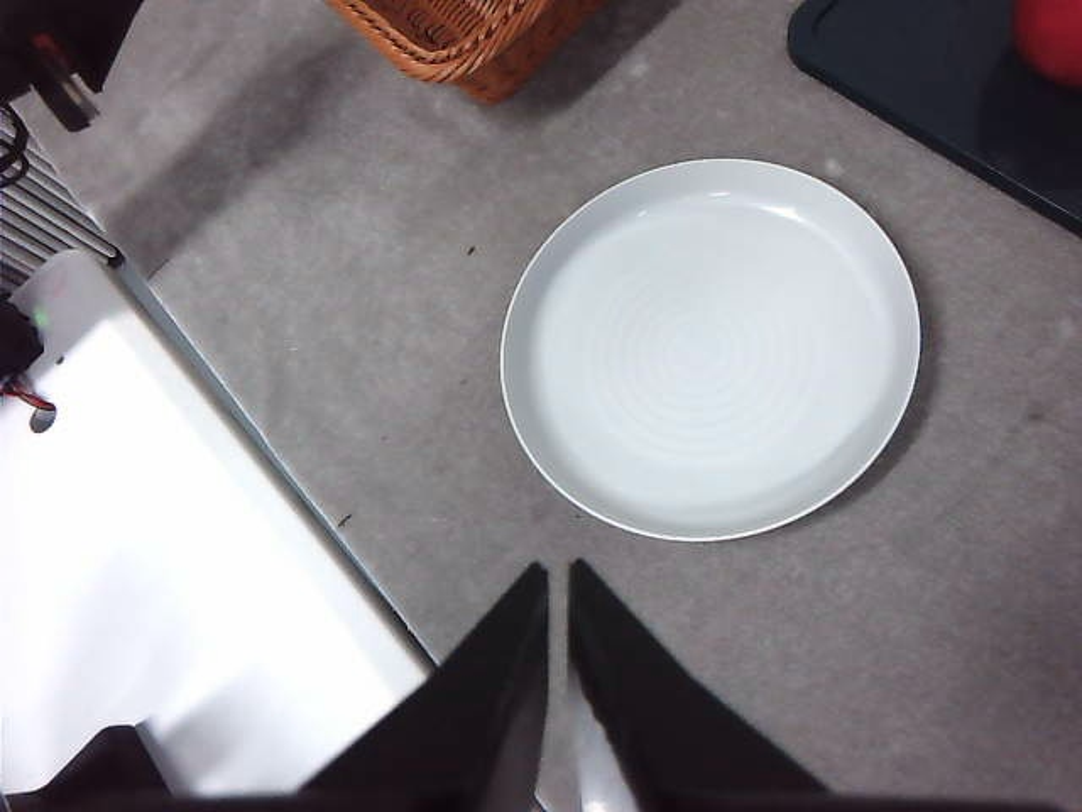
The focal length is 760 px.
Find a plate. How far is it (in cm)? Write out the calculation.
Pixel: (710, 347)
Opposite edges: (501, 350), (920, 350)
Size in pixels = 920 − 501 = 419 px
True size ≈ 18.5 cm
Distance from the camera = focal length × true size / size in pixels = 760 × 18.5 / 419 = 33.6 cm
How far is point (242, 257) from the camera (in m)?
0.464
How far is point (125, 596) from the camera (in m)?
0.408
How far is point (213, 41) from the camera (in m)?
0.537
